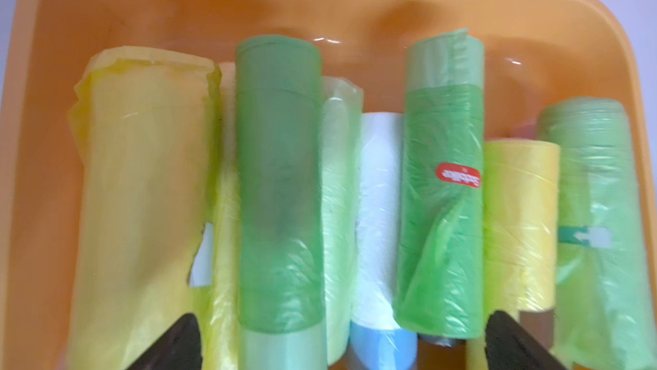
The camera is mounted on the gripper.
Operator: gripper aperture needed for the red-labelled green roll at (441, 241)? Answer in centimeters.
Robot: Around 4.2 cm across.
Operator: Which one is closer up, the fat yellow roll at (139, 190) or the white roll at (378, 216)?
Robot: The fat yellow roll sits closer.
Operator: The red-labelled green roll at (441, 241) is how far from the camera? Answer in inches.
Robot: 6.3 in.
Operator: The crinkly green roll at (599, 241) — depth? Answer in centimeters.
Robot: Depth: 18.1 cm.
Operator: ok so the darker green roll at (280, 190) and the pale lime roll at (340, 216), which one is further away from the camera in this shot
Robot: Looks like the pale lime roll.
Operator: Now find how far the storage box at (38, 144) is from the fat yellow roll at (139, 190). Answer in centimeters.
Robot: roughly 5.9 cm
